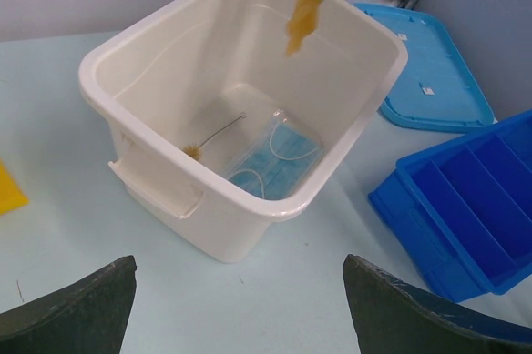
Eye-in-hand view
Query: How far past the fingertips, in the pointing direction, is the blue face mask near (283, 156) in m?
Result: Approx. 0.328 m.
Query: Must the end effector translate rightward to align with the blue face mask near (283, 156)?
Result: yes
